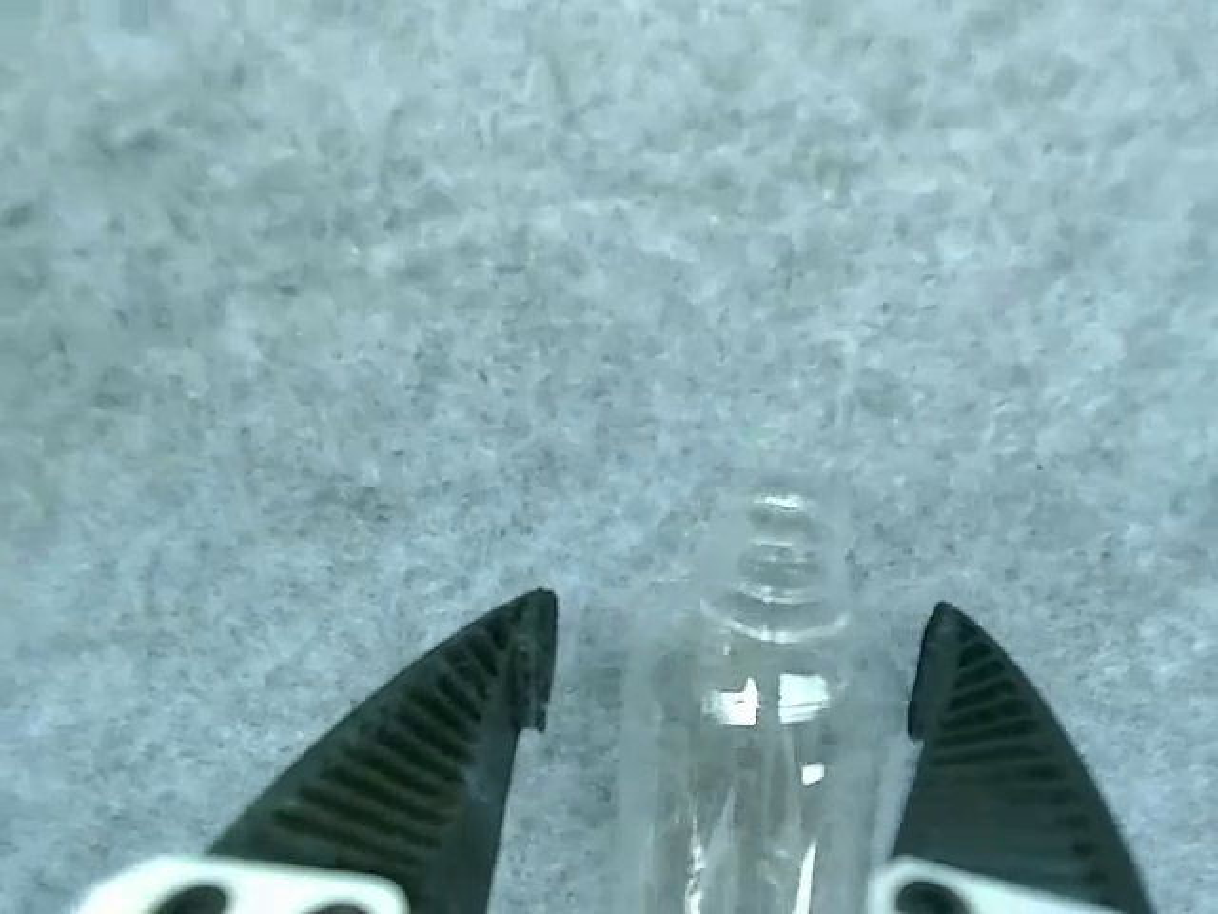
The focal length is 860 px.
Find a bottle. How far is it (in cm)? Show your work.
Location: (758, 709)
Edges: (624, 694), (896, 699)
Size in pixels = √((896 - 624)² + (699 - 694)²) = 272 px
Actual size ≈ 4.4 cm
Depth = focal length · actual size / size in pixels = 860 · 4.4 / 272 = 13.9 cm
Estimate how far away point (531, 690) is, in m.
0.112
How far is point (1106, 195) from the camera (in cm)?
12.0
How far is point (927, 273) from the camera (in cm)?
12.4
